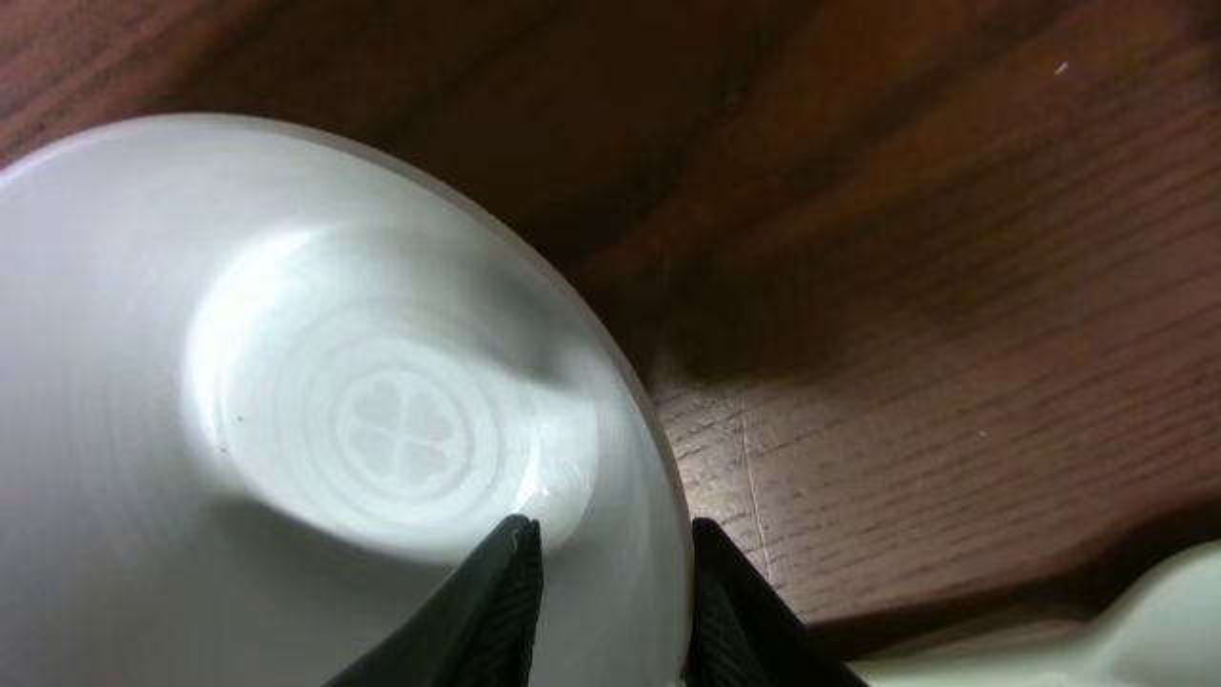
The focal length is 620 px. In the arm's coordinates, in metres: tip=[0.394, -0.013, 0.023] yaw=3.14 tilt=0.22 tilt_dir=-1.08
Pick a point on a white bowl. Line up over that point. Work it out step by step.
White bowl: at (319, 380)
Spot straight below the gripper: (612, 523)
Offset right in the picture: about -0.057 m
Offset up in the picture: about 0.022 m
Picture right, in the arm's axes = (cos(yaw), sin(yaw)) = (cos(3.14), sin(3.14)) = (-1.000, 0.002)
Picture up, in the arm's axes = (-sin(yaw), cos(yaw)) = (-0.002, -1.000)
Move = offset right * picture right + offset up * picture up = -0.057 * (-1.000, 0.002) + 0.022 * (-0.002, -1.000) = (0.057, -0.022) m
Target = tip + move = (0.394, -0.013) + (0.057, -0.022) = (0.451, -0.035) m
Length of the move = sqrt(0.057^2 + (-0.022)^2) = 0.061 m
Lined up before the move (within 0.02 m)? 0.061 >= 0.02, so no
